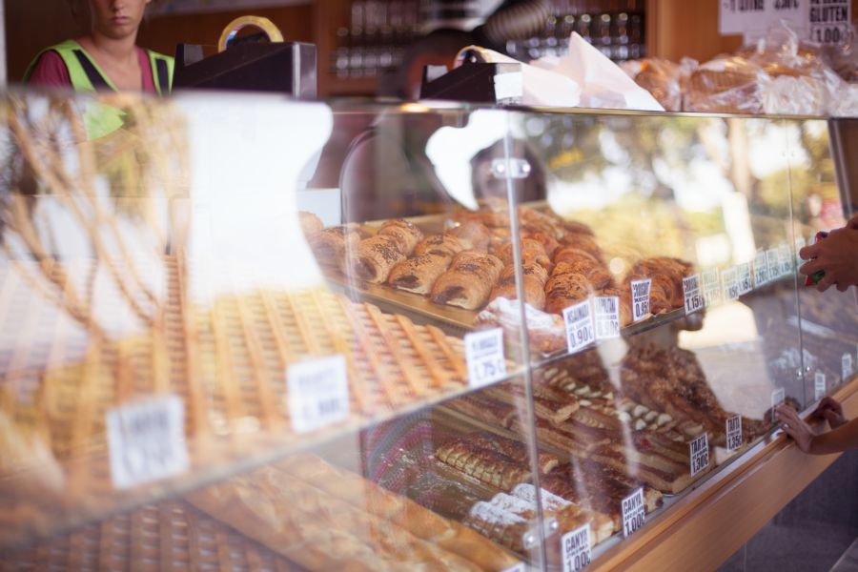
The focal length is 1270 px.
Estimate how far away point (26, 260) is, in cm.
141.4
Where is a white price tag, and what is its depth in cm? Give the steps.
Position in the image: (147, 441)
Endpoints: (119, 488), (173, 396)
Apparent size = sqrt((173 - 119)^2 + (488 - 396)^2) = 107 px
Physical size: about 10.5 cm
Depth = focal length * physical size / apparent size = 1270 * 10.5 / 107 = 124.6 cm
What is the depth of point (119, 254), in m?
1.458
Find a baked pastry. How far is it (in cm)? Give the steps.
Position in the image: (467, 280)
Endpoints: (435, 302), (499, 258)
Apparent size = sqrt((499 - 435)^2 + (302 - 258)^2) = 78 px
Physical size: about 10.9 cm
Depth = focal length * physical size / apparent size = 1270 * 10.9 / 78 = 177.5 cm
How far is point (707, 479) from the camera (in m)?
2.053
